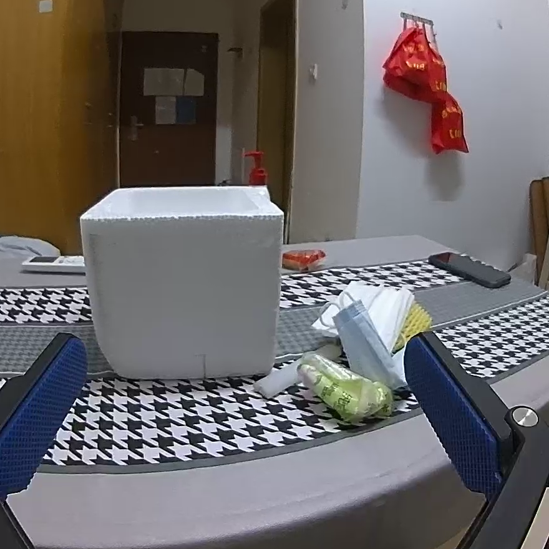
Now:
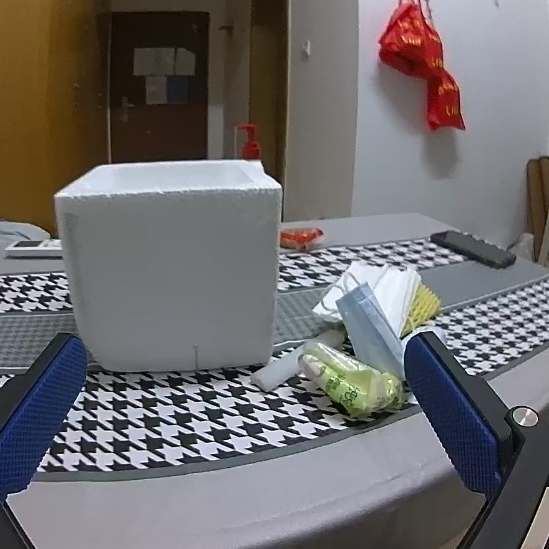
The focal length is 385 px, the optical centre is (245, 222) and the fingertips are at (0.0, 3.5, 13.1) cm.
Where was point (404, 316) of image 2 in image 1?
[396, 332]
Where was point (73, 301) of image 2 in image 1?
[93, 315]
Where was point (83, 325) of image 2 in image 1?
[103, 337]
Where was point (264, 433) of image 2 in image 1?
[265, 434]
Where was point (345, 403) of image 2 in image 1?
[339, 408]
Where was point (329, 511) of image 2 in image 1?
[322, 502]
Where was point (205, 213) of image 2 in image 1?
[216, 236]
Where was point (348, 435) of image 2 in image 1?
[341, 437]
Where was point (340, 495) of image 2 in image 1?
[333, 489]
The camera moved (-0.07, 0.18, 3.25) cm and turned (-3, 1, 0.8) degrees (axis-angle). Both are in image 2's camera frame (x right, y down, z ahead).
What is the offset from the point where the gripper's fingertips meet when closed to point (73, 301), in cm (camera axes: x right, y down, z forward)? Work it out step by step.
Match in image 1: (93, 315)
Lens distortion: too large to triangulate
Estimated depth ≈ 26.8 cm
Right of the camera ≈ -13.1 cm
Down from the camera ≈ 6.0 cm
From the fingertips = (right, down, depth) - fingertips = (-13.1, 6.0, 26.8) - (0.0, 3.5, 13.1) = (-13.1, 2.5, 13.7) cm
If I closed now, would that point be between the fingertips? no
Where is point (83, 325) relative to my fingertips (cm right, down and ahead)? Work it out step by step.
Match in image 1: (103, 337)
Lens distortion: too large to triangulate
Estimated depth ≈ 27.3 cm
Right of the camera ≈ -12.5 cm
Down from the camera ≈ 7.9 cm
From the fingertips = (right, down, depth) - fingertips = (-12.5, 7.9, 27.3) - (0.0, 3.5, 13.1) = (-12.5, 4.4, 14.2) cm
If I closed now, would that point be between the fingertips? no
